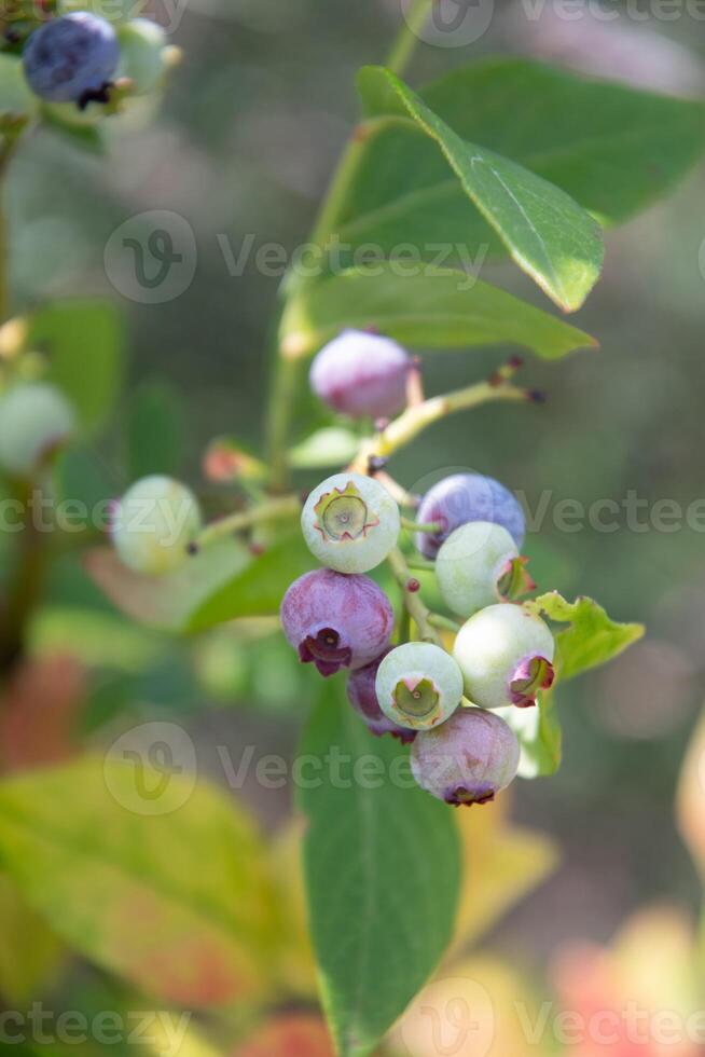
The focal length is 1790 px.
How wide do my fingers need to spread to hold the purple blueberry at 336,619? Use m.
0.012 metres

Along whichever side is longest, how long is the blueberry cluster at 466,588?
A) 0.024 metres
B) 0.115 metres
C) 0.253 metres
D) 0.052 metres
D

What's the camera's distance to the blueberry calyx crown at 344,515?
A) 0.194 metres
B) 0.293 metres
A

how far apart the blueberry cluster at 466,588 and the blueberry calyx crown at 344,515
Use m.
0.017 metres

